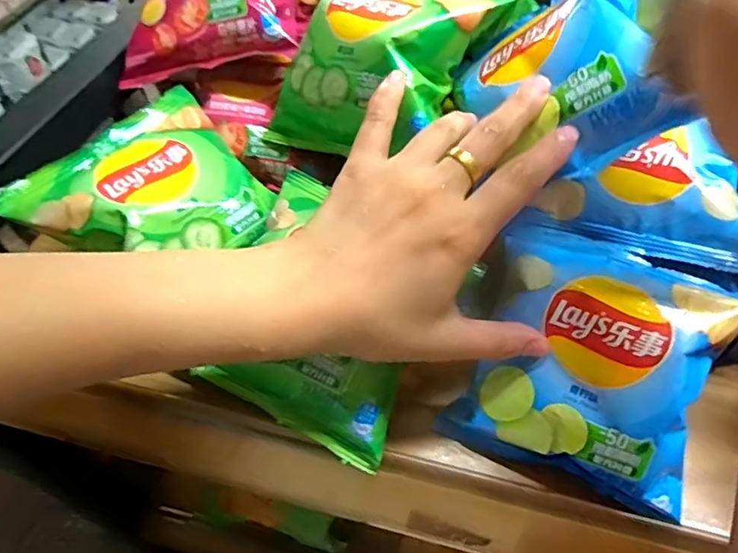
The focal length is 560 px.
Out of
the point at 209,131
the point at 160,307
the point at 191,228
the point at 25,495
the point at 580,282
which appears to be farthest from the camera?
the point at 25,495

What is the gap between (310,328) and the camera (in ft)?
0.737

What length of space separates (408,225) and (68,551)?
1432 mm

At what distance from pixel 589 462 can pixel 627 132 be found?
15.4 cm

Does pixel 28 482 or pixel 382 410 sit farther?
pixel 28 482

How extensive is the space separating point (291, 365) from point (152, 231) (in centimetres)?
10.7

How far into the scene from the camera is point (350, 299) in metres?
0.226

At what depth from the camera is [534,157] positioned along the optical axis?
9.60 inches

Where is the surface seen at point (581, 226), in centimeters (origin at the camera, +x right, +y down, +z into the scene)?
(11.2, -2.6, 28.9)

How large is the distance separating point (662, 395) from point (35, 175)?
13.34 inches

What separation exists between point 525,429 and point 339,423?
0.294 feet

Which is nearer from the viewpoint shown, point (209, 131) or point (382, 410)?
point (382, 410)

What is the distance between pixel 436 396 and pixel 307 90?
0.633 feet

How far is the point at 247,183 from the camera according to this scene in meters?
0.342

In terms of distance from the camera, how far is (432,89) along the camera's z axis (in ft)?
1.027

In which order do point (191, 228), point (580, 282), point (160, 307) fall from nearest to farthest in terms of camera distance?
point (160, 307) → point (580, 282) → point (191, 228)

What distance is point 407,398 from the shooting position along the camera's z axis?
0.306 metres

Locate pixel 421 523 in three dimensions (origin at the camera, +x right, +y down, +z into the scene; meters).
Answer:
(0.026, 0.125, 0.281)

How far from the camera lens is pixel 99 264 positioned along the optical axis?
231mm

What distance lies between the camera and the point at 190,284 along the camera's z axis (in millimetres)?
229

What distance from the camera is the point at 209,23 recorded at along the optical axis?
0.358 meters

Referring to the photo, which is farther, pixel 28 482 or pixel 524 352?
pixel 28 482

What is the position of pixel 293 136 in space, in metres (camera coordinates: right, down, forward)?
(-0.047, -0.089, 0.360)
